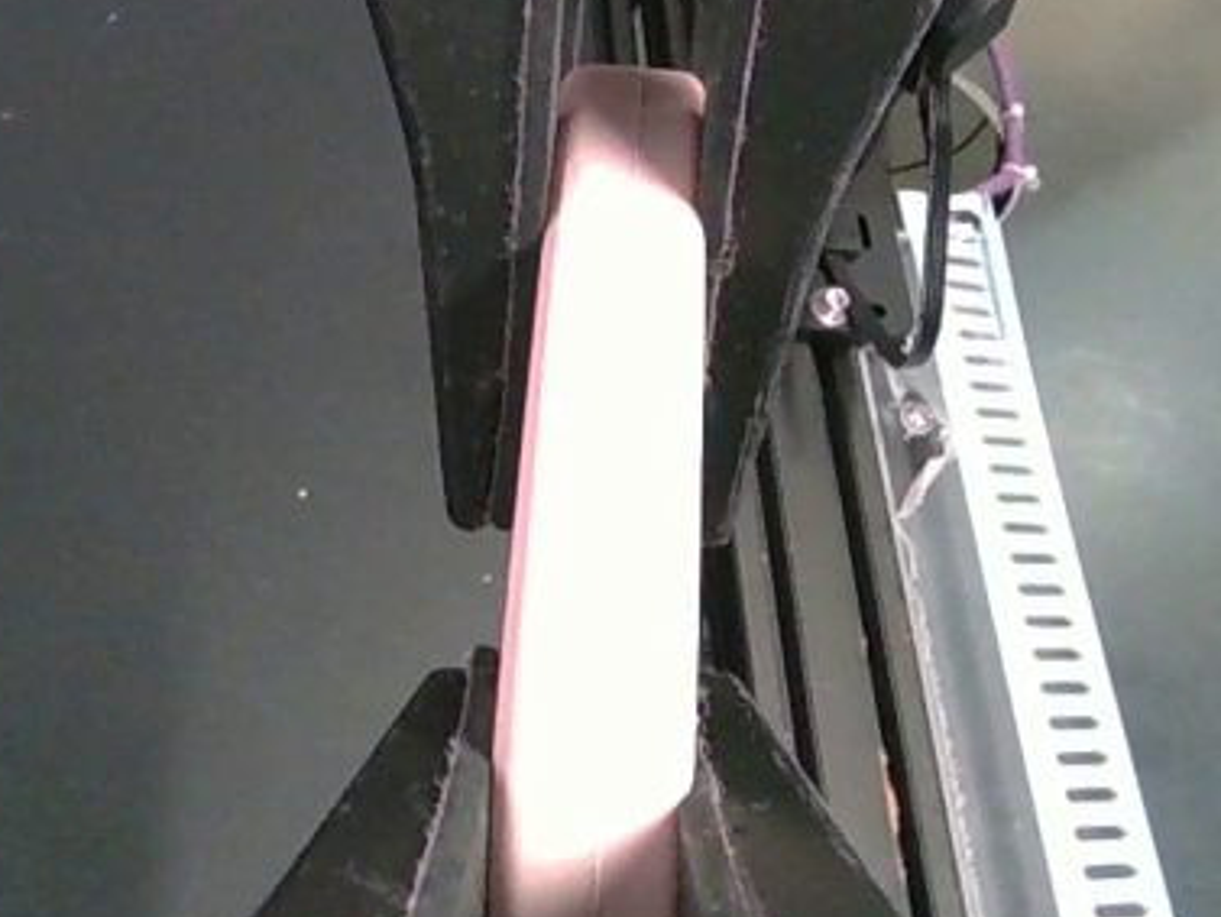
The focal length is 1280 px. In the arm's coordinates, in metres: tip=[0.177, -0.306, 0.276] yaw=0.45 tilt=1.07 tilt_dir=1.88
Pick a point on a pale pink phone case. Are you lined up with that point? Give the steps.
Pale pink phone case: at (607, 565)
Spot straight below the gripper: (586, 736)
Error right in the picture ≈ -0.003 m
Error up in the picture ≈ 0.005 m
Picture right, in the arm's axes = (cos(yaw), sin(yaw)) = (cos(0.45), sin(0.45)) = (0.900, 0.435)
Picture up, in the arm's axes = (-sin(yaw), cos(yaw)) = (-0.435, 0.900)
Move = error right · picture right + error up · picture up = -0.003 · (0.900, 0.435) + 0.005 · (-0.435, 0.900) = (-0.005, 0.003) m
Target = tip + move = (0.177, -0.306) + (-0.005, 0.003) = (0.172, -0.303) m
Distance to move = √((-0.005)² + 0.003²) = 0.006 m
Lined up (within 0.02 m)? 0.006 < 0.02, so yes
